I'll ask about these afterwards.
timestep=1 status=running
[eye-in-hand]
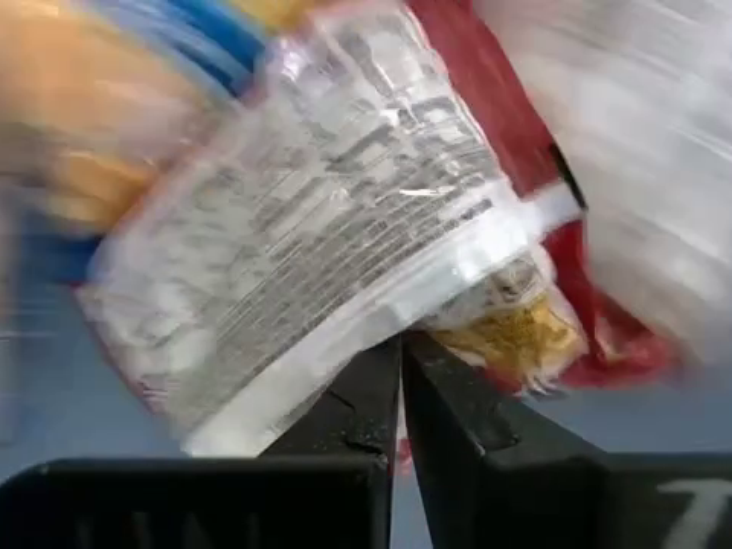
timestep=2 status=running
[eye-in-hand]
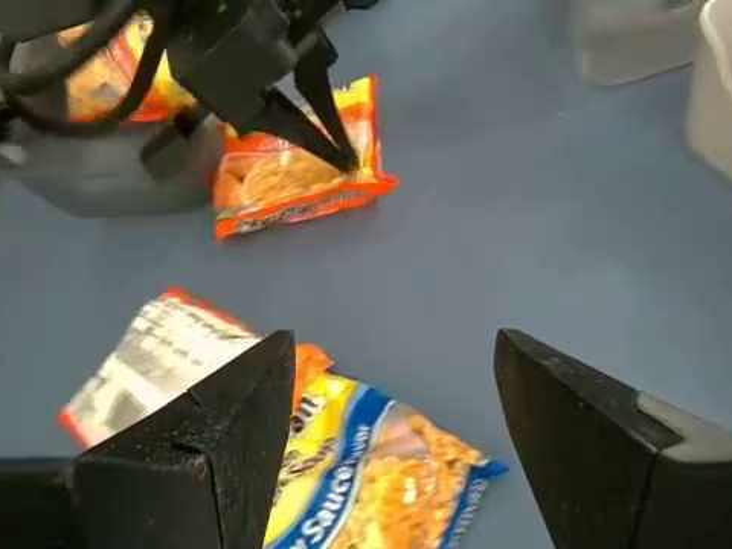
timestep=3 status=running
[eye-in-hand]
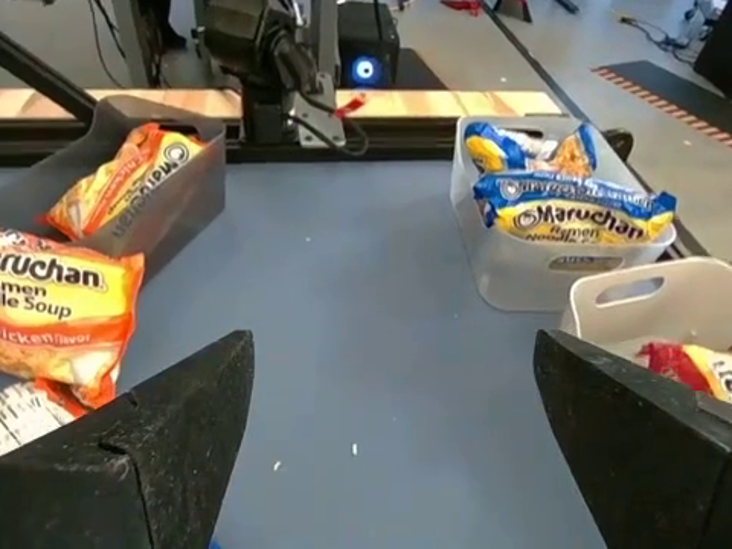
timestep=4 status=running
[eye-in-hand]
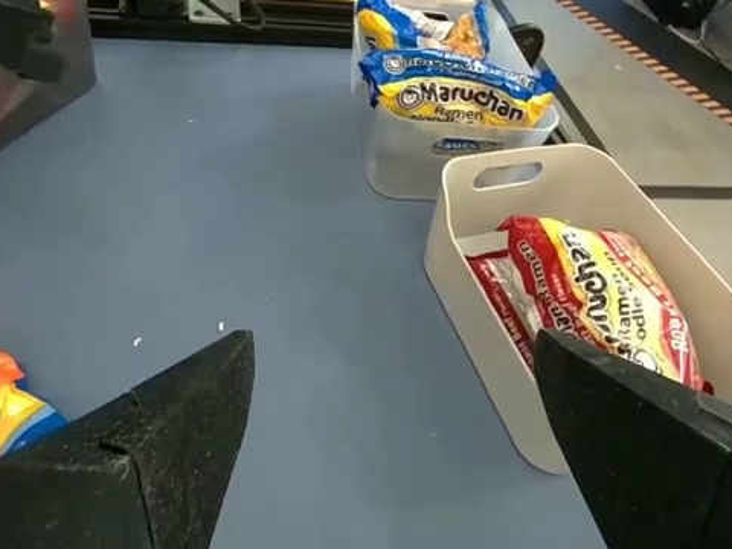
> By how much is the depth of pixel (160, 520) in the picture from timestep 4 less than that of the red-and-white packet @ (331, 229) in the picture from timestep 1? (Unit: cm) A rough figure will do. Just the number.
3
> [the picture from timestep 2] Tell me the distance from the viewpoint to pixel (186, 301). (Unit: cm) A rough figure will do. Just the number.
31
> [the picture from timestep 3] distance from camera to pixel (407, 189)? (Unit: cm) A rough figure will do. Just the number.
53
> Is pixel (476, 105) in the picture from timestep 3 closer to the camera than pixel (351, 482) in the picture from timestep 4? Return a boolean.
False
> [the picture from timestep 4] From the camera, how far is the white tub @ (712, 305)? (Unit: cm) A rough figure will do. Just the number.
29
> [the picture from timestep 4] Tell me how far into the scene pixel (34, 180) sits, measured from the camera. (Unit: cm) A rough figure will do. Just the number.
36
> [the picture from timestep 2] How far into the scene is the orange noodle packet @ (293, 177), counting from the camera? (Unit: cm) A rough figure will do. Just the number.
34
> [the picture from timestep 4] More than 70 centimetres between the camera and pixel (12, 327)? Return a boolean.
False
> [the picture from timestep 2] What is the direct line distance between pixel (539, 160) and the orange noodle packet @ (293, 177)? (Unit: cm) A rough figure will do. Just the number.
16
